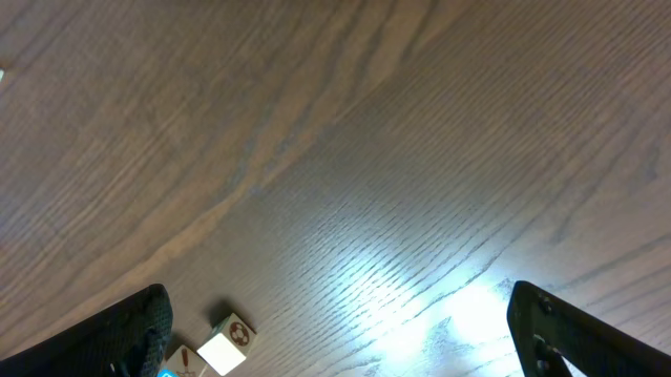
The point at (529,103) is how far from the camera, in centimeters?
23.9 cm.
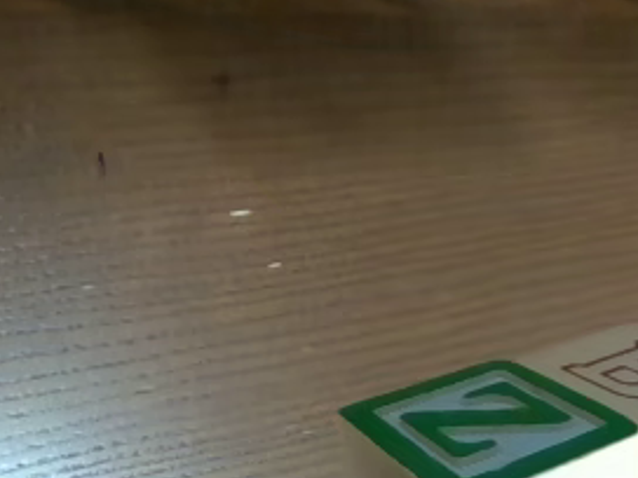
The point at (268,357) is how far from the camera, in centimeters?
21.7 cm.
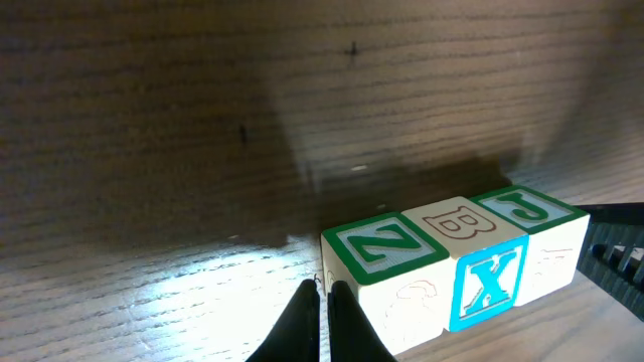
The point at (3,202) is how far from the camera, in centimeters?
7.4 cm.
